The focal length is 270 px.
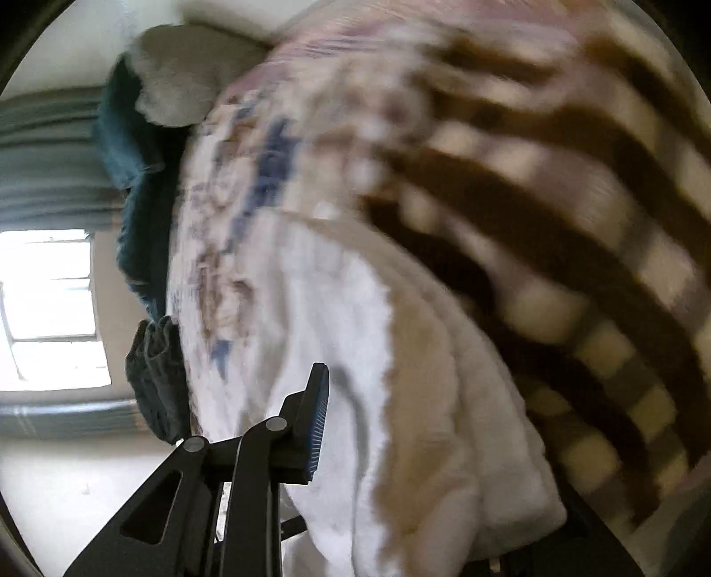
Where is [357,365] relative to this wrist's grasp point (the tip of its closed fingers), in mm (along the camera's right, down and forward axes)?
(1, -10, -17)

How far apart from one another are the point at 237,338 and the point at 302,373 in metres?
0.124

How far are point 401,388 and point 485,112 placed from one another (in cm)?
10.9

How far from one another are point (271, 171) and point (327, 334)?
0.163 metres

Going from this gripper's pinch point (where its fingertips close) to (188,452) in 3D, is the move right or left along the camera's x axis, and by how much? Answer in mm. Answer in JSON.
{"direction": "left", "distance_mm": 52}

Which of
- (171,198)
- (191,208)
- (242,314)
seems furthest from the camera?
(171,198)

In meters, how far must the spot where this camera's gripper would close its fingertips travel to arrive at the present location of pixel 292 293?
0.062

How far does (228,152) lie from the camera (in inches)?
12.53

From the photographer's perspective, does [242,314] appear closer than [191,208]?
Yes

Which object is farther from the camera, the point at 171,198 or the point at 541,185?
the point at 171,198

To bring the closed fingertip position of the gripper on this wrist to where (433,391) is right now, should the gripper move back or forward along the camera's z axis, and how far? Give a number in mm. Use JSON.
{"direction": "back", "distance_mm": 47}

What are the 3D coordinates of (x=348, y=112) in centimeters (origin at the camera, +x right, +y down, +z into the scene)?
(-0.3, -11.6, 14.0)

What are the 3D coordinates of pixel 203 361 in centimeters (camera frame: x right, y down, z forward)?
(-24.1, 9.8, 38.7)

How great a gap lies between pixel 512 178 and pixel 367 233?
65 millimetres

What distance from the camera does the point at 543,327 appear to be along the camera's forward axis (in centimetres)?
7.3

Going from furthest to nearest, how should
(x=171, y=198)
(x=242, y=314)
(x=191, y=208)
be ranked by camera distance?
1. (x=171, y=198)
2. (x=191, y=208)
3. (x=242, y=314)

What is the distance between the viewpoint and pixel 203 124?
0.524 metres

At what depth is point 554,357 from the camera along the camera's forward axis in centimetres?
7.1

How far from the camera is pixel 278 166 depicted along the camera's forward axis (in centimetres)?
20.3

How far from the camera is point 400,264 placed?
103 mm

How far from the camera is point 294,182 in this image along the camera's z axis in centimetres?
18.2

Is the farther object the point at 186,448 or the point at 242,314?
the point at 242,314

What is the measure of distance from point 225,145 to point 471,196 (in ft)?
1.310

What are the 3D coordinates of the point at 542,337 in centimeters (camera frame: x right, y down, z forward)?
(6.2, 1.2, 7.3)

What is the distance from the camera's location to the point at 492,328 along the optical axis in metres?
0.087

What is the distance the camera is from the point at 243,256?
0.243m

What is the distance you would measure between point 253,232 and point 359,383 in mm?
173
